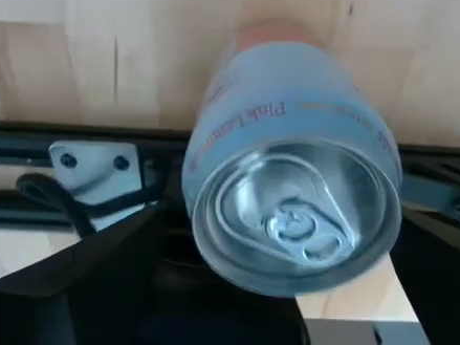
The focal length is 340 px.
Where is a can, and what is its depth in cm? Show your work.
Pixel: (292, 163)
Edge pixels: (182, 183), (389, 132)
Size in the image = √((389 - 182)² + (183 - 132)²) = 213 px
Real size ≈ 5.7 cm
Distance = focal length · real size / size in the image = 340 · 5.7 / 213 = 9.1 cm
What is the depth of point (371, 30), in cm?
18.4
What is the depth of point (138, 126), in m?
0.214
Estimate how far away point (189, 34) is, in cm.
18.4
